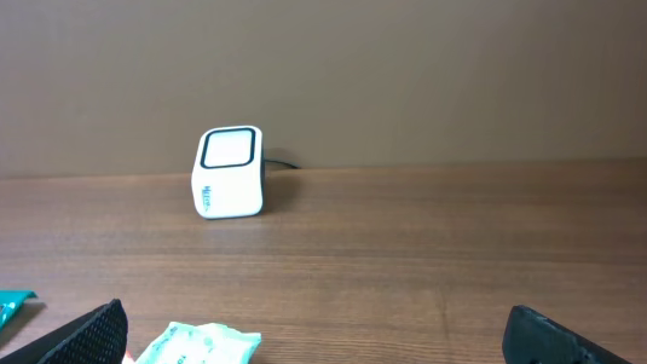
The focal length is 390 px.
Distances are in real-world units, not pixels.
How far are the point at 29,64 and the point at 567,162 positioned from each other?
2.778 feet

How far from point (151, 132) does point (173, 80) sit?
0.100 meters

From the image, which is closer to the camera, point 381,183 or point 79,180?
point 381,183

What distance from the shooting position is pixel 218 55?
1.881 feet

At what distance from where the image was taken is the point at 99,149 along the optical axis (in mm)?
659

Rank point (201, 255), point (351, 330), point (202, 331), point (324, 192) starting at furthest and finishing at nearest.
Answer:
point (324, 192) → point (201, 255) → point (351, 330) → point (202, 331)

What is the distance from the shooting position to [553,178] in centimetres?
55.6

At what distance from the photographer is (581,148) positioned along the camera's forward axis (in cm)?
59.3

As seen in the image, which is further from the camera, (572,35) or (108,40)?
(108,40)

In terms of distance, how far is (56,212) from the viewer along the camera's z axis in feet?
1.858

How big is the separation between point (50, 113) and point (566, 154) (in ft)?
2.712

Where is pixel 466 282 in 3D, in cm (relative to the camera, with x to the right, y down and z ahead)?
(13.6, 9.6, 37.7)

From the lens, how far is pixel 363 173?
0.612 metres

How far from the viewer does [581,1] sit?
1.660ft

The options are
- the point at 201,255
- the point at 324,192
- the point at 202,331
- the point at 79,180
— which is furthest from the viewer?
the point at 79,180

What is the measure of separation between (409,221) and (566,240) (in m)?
0.168

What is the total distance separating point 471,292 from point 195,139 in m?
0.473

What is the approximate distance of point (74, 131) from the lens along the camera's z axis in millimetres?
647

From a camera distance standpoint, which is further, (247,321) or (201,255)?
(201,255)

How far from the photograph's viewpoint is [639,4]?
19.76 inches

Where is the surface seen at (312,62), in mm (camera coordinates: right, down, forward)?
(-16, -174, 569)

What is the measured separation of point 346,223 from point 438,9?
311 millimetres

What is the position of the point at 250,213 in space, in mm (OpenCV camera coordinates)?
(-95, 41, 515)
